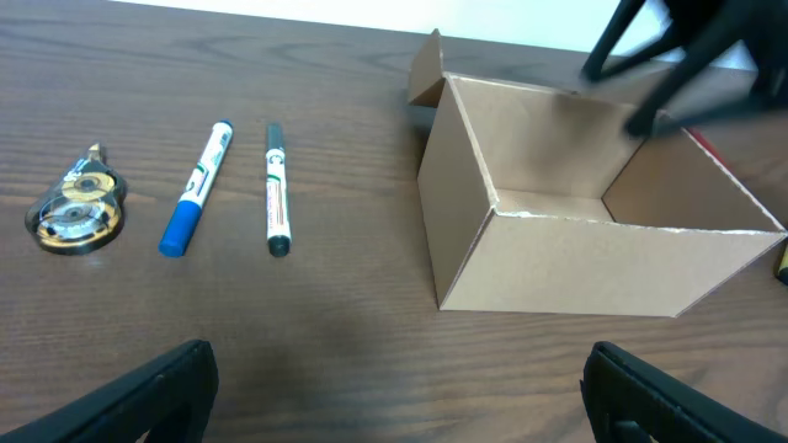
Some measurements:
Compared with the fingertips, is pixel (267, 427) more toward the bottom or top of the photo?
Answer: Pixel (267, 427) is nearer the bottom of the photo than the fingertips.
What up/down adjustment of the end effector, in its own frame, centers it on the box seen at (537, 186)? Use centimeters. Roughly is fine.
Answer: It's 6 centimeters down in the gripper's frame.
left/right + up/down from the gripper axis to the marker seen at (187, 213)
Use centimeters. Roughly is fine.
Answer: Move 14 centimeters left and 4 centimeters down.
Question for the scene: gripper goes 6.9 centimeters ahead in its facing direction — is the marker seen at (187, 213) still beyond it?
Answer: yes
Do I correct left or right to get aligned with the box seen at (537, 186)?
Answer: I'd say right.
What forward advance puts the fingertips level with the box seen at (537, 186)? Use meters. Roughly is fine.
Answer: It's 0.28 meters.
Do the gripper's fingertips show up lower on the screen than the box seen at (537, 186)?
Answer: Yes.
